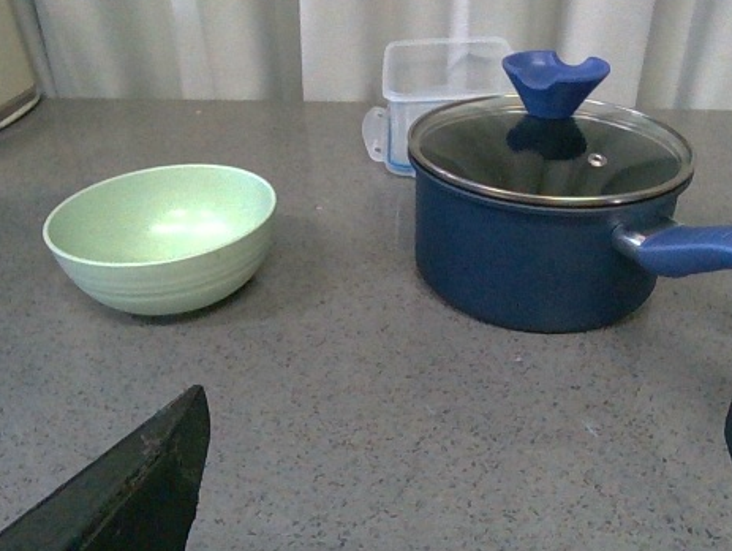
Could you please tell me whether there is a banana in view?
No, there is no banana in view.
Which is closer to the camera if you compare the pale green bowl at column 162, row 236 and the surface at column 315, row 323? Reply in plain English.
Checking the pale green bowl at column 162, row 236 against the surface at column 315, row 323, the one with less depth is the surface at column 315, row 323.
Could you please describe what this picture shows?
A pale green bowl, a dark blue pot with a glass lid and a clear plastic container sit on a speckled grey surface in front of a white curtain.
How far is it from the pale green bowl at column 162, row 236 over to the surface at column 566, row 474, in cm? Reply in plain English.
The vector from the pale green bowl at column 162, row 236 to the surface at column 566, row 474 has a length of 30.4 centimetres.
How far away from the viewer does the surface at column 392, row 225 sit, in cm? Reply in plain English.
The surface at column 392, row 225 has a depth from the camera of 48.2 centimetres.
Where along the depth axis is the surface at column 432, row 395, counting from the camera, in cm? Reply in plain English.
Along the camera's viewing axis, the surface at column 432, row 395 is 32.1 centimetres out.
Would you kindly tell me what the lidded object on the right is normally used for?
It is normally used for cooking food on a stove.
